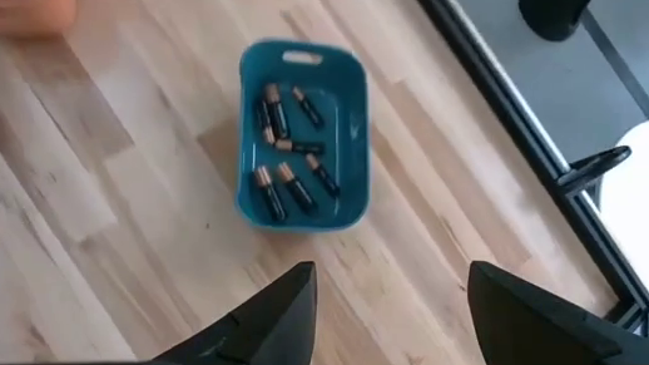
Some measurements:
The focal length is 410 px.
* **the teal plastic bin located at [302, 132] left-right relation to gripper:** left
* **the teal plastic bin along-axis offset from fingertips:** 28.6 centimeters
